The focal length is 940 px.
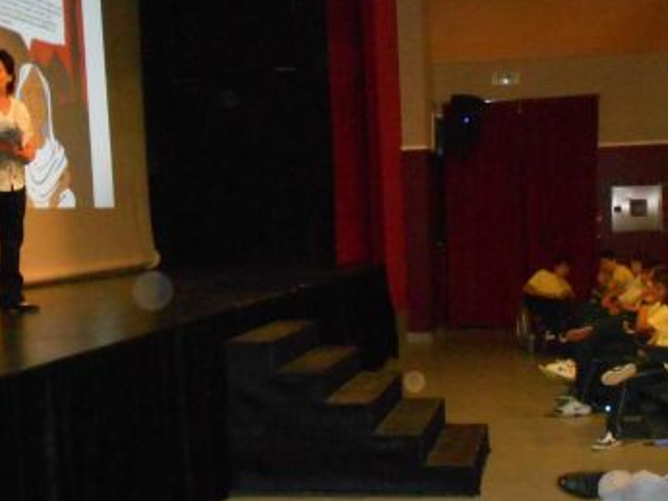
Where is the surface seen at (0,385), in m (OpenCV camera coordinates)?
(-0.98, 0.40, 2.88)

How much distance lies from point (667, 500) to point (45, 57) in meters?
5.52

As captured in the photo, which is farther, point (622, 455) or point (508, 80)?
point (508, 80)

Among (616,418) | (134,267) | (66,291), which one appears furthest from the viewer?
(134,267)

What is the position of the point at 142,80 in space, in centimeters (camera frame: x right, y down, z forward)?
(-183, -164, 917)

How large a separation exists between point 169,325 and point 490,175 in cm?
703

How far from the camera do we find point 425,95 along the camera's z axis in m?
9.62

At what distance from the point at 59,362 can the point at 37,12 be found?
4.33 m

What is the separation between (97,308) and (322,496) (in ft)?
5.20

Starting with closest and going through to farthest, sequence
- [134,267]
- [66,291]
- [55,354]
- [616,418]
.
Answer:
[55,354]
[616,418]
[66,291]
[134,267]

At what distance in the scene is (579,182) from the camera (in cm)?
1039

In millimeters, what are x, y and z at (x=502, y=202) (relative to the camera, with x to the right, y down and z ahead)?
(1903, -546, 10538)

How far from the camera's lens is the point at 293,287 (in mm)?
6085

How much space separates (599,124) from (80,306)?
710 cm

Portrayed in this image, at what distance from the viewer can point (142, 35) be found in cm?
920

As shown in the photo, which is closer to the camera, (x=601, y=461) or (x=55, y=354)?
(x=55, y=354)

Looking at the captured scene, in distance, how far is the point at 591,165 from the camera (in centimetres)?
1040

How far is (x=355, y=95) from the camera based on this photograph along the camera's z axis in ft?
30.1

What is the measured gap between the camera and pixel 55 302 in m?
5.54

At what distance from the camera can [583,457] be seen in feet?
16.2

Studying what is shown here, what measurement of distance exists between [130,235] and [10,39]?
99.2 inches

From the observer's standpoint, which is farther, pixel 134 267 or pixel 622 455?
pixel 134 267

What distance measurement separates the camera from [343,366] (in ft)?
16.2
